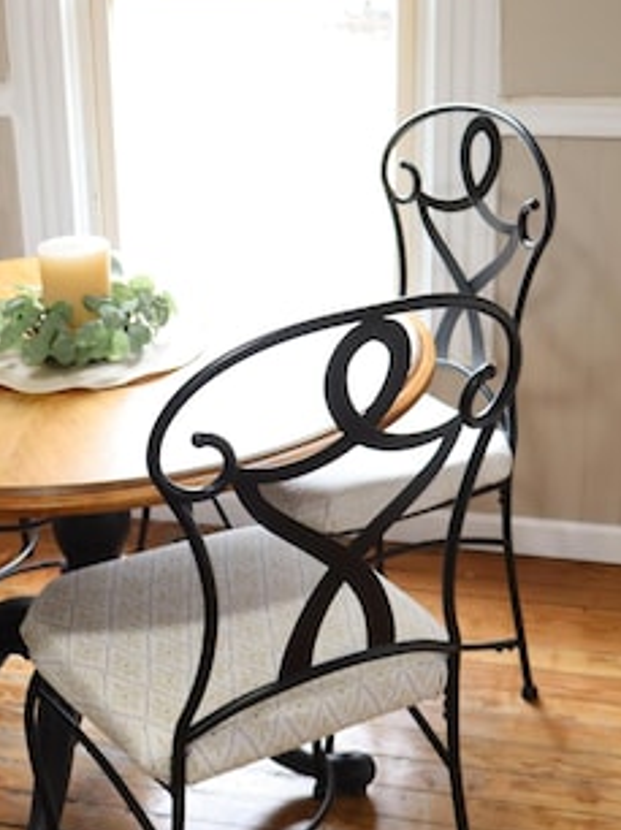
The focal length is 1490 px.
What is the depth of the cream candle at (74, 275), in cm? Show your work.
Endpoints: (75, 234), (75, 326)
Actual span ≈ 12.9 cm
Span in pixels = 326 − 234 = 92 px
Depth = focal length × actual span ÷ span in pixels = 1490 × 12.9 ÷ 92 = 208.9 cm
